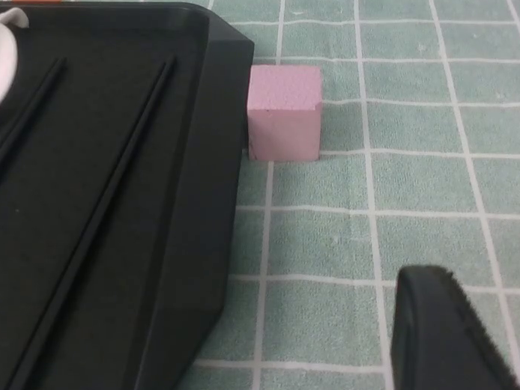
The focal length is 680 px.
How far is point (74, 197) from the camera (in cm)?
31.7
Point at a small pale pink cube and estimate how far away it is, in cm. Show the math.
Pixel: (284, 111)
Edges: (283, 161), (285, 65)
Apparent span = sqrt((285 - 283)^2 + (161 - 65)^2) = 96 px
Physical span: about 4.7 cm
Depth = focal length * physical span / apparent span = 680 * 4.7 / 96 = 33.3 cm
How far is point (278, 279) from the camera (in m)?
0.277
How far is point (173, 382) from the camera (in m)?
0.229
